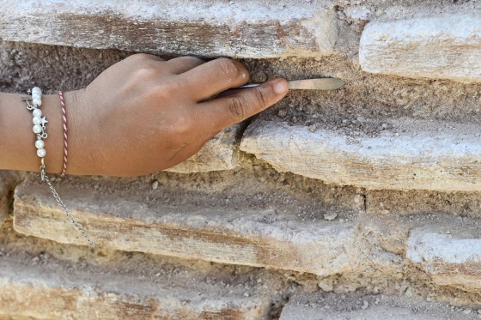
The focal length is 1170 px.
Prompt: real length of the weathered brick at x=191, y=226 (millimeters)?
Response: It measures roughly 248 mm.

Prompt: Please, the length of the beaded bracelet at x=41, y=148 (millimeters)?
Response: About 115 mm, I think.

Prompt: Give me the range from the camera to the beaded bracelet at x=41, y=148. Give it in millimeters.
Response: Its depth is about 798 mm.

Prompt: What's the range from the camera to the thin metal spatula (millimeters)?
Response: It's about 800 mm away.

